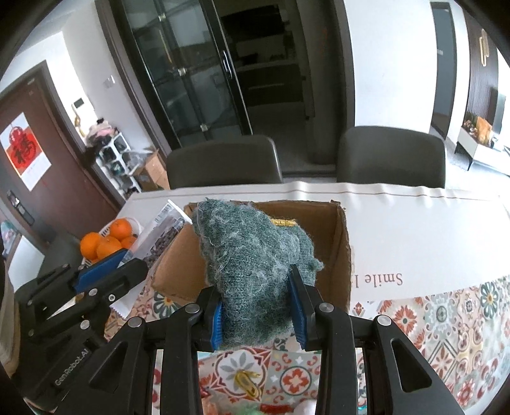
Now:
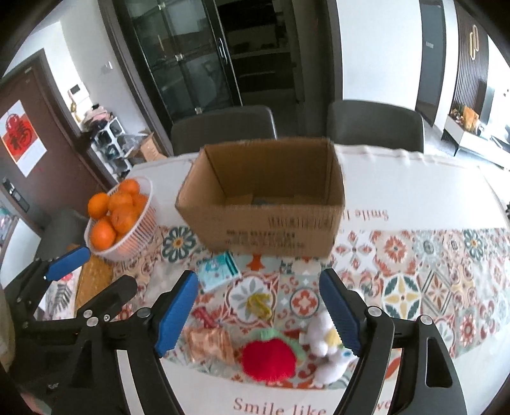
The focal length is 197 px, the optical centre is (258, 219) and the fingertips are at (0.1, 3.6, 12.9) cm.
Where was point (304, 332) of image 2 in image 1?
[290, 411]
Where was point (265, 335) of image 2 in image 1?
[252, 409]
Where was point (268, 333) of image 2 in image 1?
[255, 407]
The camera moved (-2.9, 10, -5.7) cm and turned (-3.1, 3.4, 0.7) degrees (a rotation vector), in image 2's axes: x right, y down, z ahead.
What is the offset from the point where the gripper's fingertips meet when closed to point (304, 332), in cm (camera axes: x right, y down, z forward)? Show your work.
In image 1: (290, 411)
Lens distortion: too large to triangulate
Depth: about 25.2 cm
Right of the camera: about 6.9 cm
Down from the camera: about 16.7 cm
Offset = (right, down, depth) - fingertips = (6.9, 16.7, 25.2) - (0.1, 3.6, 12.9) = (6.8, 13.1, 12.3) cm
Is that point where the fingertips would close? no
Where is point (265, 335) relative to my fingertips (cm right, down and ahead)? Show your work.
In image 1: (252, 409)
Lens distortion: too large to triangulate
Depth: about 22.6 cm
Right of the camera: about 1.0 cm
Down from the camera: about 15.2 cm
Offset = (right, down, depth) - fingertips = (1.0, 15.2, 22.6) - (0.1, 3.6, 12.9) = (0.9, 11.6, 9.7) cm
Is that point where the fingertips would close? no
